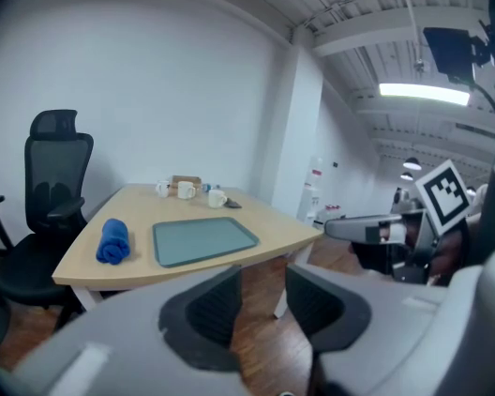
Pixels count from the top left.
Pixel (255, 294) appears at a camera distance of 44.7 inches.
The distance from pixel (133, 232) to pixel (133, 254) is 4.9 inches.
The distance from the camera to pixel (133, 232) comes out to 15.6 inches.
Relative to the camera, pixel (324, 144) sits at a depth of 82.1 inches.
As the crow flies, pixel (324, 144) to pixel (374, 185) is 137.8 inches.
